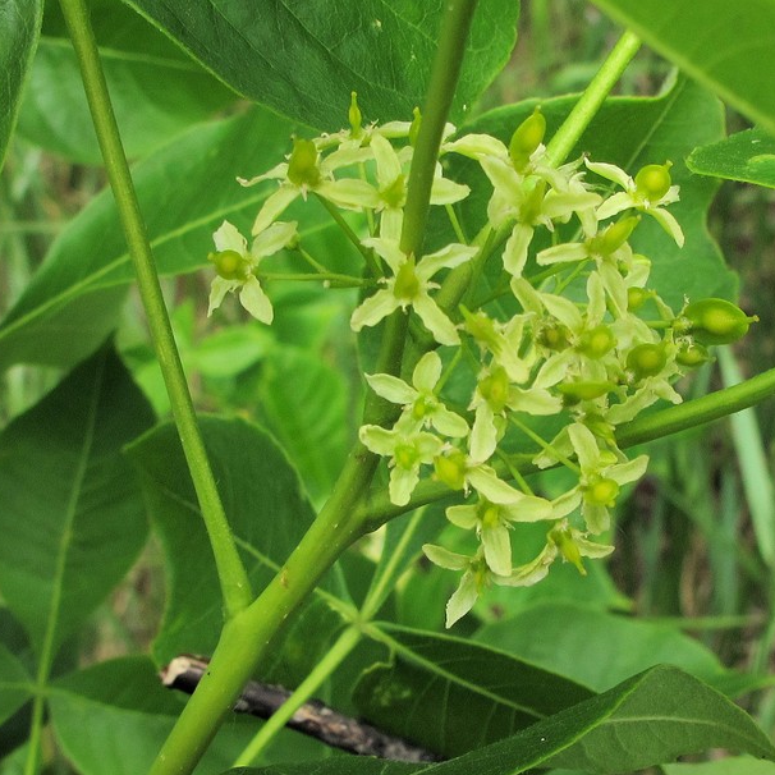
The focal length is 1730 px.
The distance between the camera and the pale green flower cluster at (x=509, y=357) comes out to 167 millimetres.
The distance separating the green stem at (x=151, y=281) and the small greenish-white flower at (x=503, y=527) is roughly 45 millimetres.
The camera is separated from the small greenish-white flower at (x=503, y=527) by 186 millimetres.
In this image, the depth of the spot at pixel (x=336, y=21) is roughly 187 millimetres.
